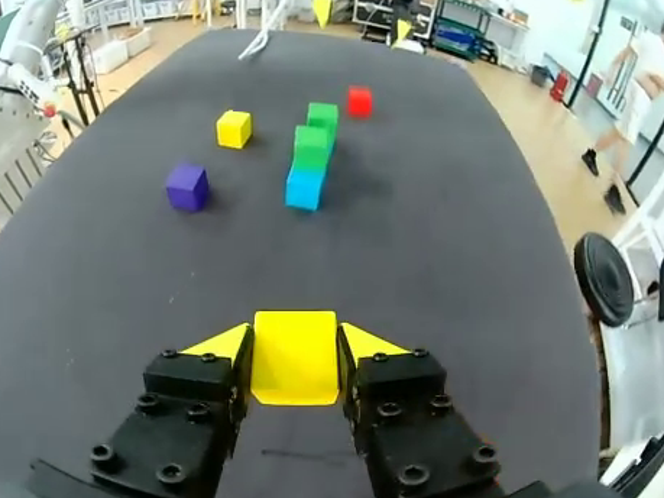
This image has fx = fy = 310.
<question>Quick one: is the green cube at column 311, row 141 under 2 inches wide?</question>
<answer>Yep</answer>
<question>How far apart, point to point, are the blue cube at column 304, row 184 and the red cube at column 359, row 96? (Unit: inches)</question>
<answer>7.7 inches</answer>
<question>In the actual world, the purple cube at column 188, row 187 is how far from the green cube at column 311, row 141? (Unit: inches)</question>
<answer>4.5 inches</answer>
